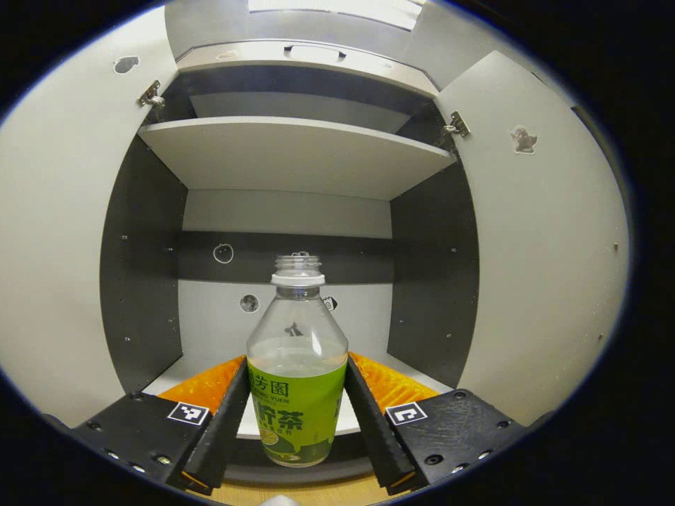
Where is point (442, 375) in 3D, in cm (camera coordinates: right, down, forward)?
(19.1, 23.0, 30.0)

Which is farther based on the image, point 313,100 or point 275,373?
point 313,100

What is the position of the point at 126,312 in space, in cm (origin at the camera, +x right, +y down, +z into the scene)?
(-25.7, 8.6, 17.6)

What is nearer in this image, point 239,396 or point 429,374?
point 239,396

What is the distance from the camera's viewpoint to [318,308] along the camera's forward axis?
4.73 inches

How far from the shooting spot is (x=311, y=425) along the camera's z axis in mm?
96

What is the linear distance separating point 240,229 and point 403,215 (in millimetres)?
353

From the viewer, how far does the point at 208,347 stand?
369 mm

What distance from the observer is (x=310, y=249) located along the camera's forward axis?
46.5 centimetres

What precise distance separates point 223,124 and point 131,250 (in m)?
0.22

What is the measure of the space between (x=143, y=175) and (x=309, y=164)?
0.26 metres

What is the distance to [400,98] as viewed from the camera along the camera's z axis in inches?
12.51

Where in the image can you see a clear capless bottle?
(297, 393)

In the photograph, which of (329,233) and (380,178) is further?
(329,233)

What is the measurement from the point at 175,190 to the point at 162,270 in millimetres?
173

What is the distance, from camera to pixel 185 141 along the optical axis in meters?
0.23

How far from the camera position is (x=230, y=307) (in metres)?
0.40

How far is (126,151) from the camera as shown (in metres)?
0.14
